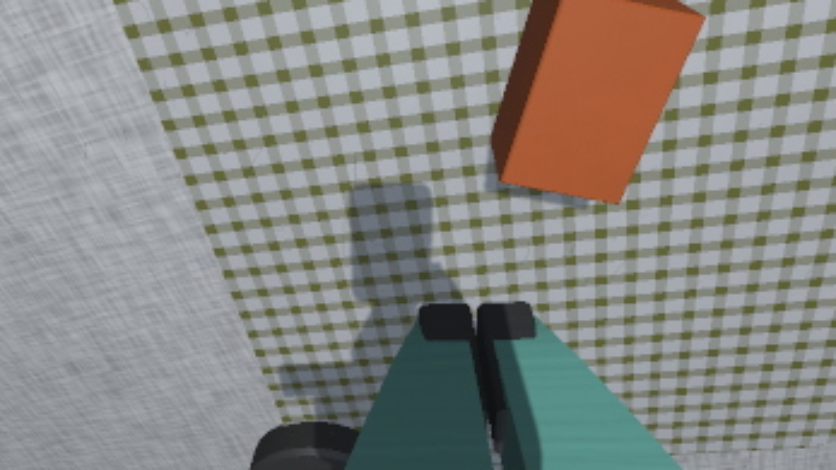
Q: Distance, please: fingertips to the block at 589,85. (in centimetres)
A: 12.6 cm
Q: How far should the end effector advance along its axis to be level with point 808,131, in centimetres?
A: 14.5 cm
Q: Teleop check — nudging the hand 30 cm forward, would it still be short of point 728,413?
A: No
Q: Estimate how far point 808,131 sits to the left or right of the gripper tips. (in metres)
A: 0.159 m to the right
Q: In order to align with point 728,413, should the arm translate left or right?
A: Right
